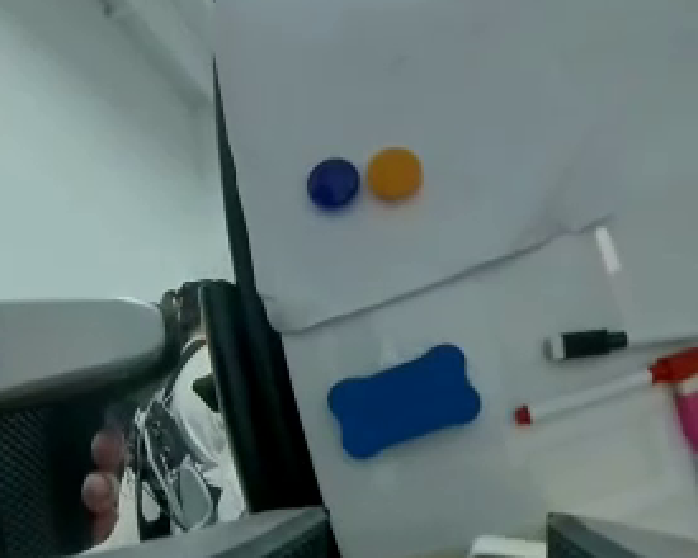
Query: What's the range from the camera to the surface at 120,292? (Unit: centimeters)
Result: 182.8 centimeters
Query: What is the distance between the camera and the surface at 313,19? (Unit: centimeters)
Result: 26.0 centimeters
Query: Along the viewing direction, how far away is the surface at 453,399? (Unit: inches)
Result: 6.7 inches
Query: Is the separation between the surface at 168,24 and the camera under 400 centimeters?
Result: Yes
